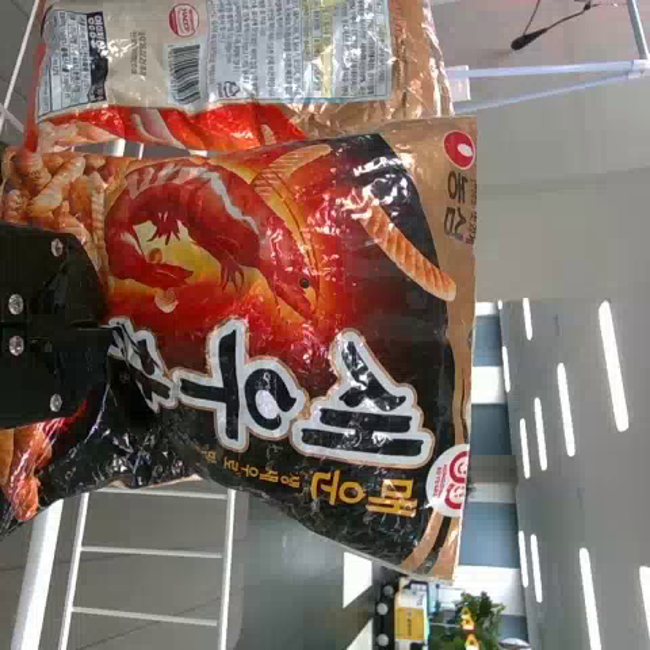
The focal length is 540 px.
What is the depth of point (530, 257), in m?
1.581
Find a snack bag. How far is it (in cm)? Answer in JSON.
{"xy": [207, 75], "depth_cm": 25.2}
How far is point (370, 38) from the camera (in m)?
0.248
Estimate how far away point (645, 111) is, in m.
1.269
